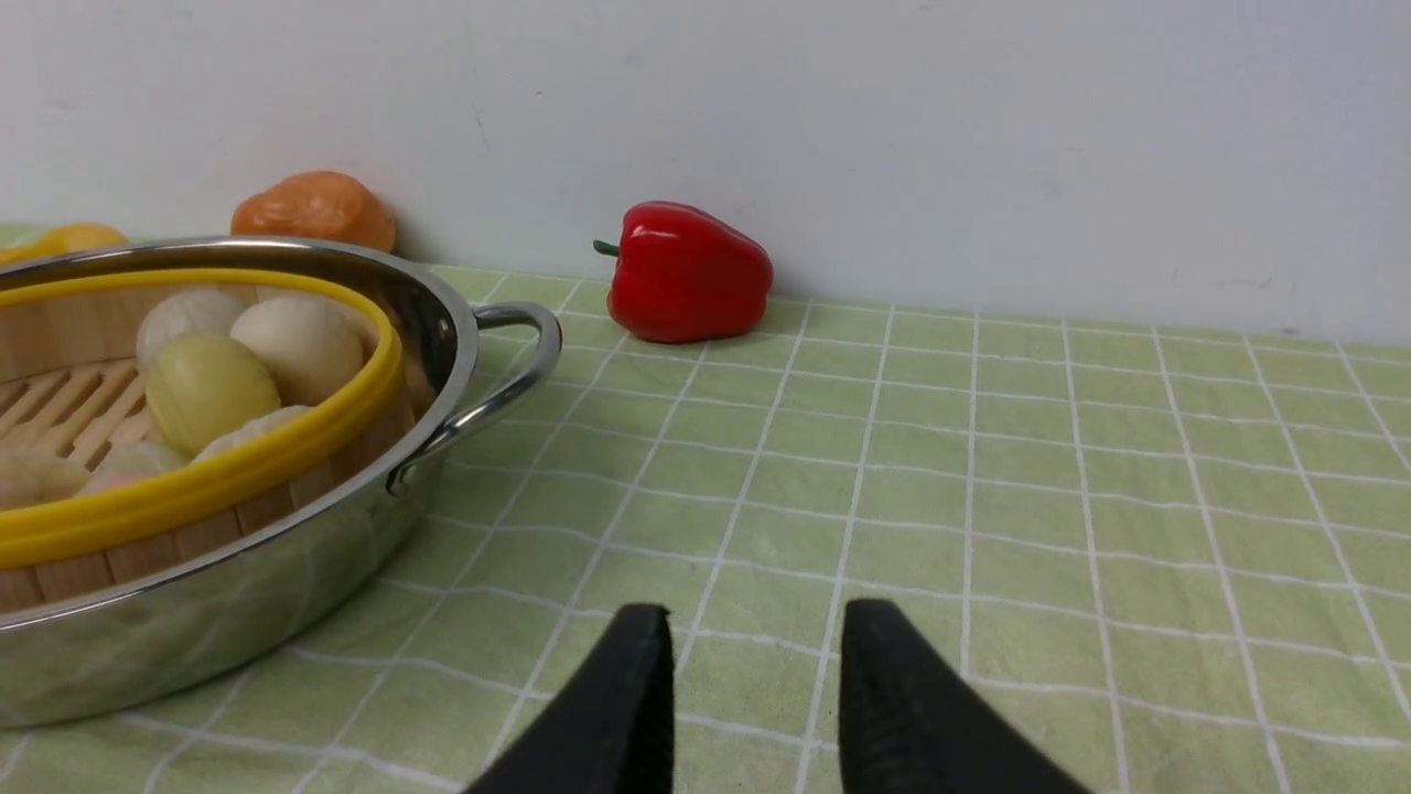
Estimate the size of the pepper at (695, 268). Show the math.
Real size ≈ 8.8 cm
Edges: (612, 280), (768, 258)
Size in pixels = √((768 - 612)² + (280 - 258)²) = 158 px
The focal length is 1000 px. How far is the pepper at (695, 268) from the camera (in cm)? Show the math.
Depth = focal length × real size / size in pixels = 1000 × 8.8 / 158 = 55.7 cm
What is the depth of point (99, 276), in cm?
45.3
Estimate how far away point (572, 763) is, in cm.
8.1
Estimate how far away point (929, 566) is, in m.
0.398
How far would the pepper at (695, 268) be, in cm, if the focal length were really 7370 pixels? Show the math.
Depth = focal length × real size / size in pixels = 7370 × 8.8 / 158 = 410.5 cm
